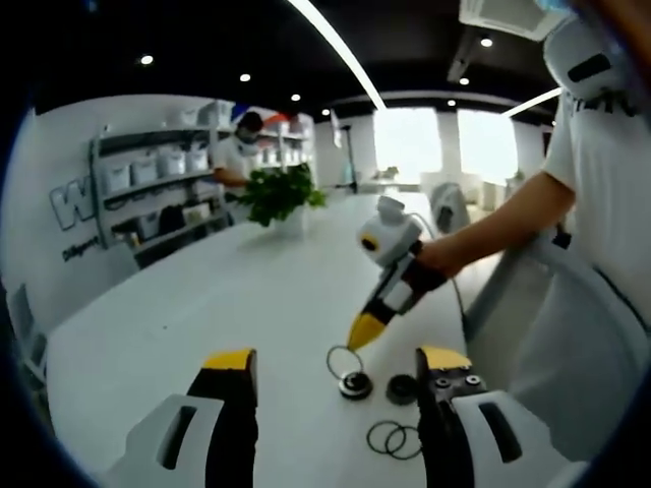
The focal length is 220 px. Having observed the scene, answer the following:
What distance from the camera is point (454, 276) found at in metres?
0.272

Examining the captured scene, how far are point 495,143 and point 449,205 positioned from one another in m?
4.929

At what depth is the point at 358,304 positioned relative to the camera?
1.398ft

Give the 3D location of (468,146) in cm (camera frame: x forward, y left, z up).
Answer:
(395.6, -321.8, 242.7)

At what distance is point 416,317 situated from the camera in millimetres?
362

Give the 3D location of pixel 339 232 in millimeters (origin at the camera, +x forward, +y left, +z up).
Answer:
(900, -30, 72)

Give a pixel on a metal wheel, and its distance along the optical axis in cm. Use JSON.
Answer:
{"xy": [355, 384], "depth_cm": 23.0}

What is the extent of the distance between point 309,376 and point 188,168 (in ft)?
7.858

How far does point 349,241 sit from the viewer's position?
781mm

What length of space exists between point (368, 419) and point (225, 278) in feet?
1.814

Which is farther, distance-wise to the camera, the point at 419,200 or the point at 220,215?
the point at 220,215

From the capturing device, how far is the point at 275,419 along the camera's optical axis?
20.1 cm

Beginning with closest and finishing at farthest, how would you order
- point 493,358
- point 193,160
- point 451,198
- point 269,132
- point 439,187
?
1. point 493,358
2. point 451,198
3. point 439,187
4. point 193,160
5. point 269,132

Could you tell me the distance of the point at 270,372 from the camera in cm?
27.6

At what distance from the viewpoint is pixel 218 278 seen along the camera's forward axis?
1.954 feet

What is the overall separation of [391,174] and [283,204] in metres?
3.865

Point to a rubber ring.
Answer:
[328, 360]

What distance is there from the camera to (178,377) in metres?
0.244

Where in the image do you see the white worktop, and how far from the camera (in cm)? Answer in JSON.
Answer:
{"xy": [204, 295], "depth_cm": 50.2}
